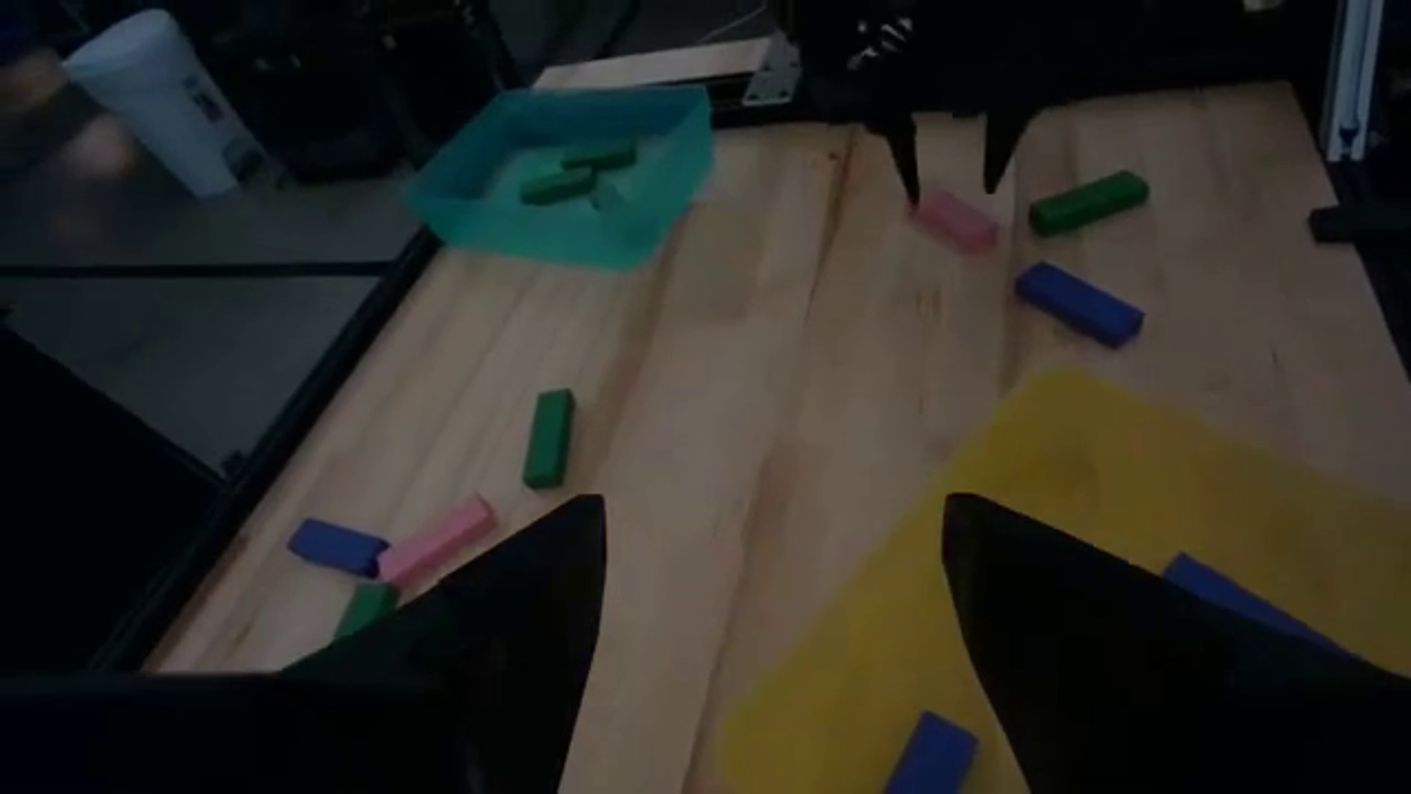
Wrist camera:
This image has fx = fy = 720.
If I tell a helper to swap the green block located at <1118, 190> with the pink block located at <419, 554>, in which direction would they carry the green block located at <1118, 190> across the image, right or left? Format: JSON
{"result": "left"}
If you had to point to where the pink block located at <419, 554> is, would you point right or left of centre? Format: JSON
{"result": "left"}
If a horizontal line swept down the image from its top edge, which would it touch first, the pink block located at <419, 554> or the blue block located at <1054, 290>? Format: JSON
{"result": "the blue block"}
